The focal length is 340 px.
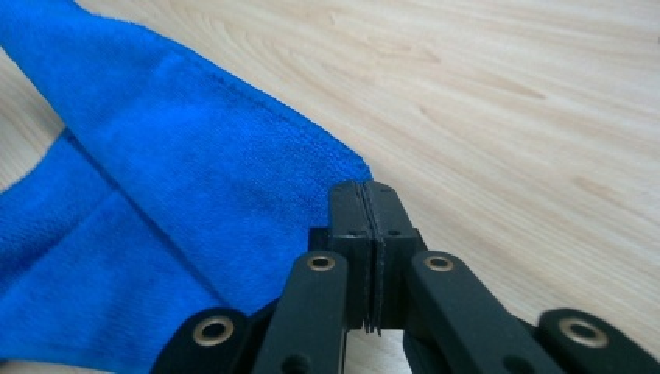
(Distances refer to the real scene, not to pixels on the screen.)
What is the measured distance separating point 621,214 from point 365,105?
0.145 m

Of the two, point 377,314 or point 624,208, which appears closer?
point 377,314

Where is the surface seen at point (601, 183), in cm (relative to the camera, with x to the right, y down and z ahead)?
(13.6, -0.2, 16.7)

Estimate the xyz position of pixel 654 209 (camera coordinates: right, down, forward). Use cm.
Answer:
(15.1, 1.1, 15.6)

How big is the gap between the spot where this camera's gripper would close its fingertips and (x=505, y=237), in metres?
0.086

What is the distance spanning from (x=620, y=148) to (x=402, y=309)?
0.586 ft

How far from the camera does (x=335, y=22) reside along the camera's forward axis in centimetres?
28.5

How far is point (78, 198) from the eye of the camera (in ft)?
0.641

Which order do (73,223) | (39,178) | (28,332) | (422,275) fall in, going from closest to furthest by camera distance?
1. (422,275)
2. (28,332)
3. (73,223)
4. (39,178)

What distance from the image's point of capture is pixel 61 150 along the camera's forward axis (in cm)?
22.1

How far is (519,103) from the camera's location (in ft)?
0.677

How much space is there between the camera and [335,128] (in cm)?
20.9

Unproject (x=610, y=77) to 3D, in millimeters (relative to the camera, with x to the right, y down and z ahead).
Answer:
(178, -69, 212)

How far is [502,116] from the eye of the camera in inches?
7.93

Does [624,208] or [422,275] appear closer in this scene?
[422,275]

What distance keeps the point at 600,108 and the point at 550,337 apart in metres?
0.203

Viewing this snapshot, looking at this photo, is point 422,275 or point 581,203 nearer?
point 422,275

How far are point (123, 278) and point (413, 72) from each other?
214mm

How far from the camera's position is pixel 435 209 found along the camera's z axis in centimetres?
16.9

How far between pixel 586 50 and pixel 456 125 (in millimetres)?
118

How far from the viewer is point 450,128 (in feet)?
0.656

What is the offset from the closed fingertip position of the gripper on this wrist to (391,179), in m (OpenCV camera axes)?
(0.024, -0.010, 0.070)

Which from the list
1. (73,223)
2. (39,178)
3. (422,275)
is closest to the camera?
(422,275)

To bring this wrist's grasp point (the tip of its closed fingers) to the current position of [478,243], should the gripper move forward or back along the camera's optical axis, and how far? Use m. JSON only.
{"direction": "forward", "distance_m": 0.043}

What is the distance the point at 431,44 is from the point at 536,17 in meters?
0.086

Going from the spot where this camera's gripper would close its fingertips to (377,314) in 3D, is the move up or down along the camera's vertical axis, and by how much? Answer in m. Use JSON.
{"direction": "down", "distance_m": 0.023}

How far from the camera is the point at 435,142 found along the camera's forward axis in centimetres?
19.5
